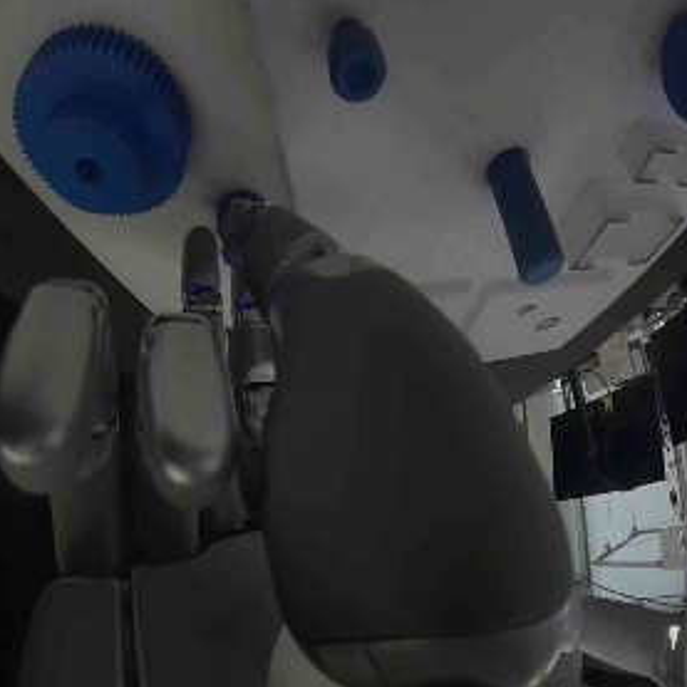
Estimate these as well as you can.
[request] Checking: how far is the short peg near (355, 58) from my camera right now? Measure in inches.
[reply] roughly 2.4 in
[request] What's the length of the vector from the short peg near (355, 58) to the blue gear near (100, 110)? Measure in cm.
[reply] roughly 7.0 cm
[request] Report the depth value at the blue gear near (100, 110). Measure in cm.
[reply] roughly 6.7 cm
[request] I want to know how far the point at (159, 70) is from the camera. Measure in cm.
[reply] roughly 7.4 cm
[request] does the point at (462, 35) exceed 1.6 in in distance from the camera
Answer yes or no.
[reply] yes
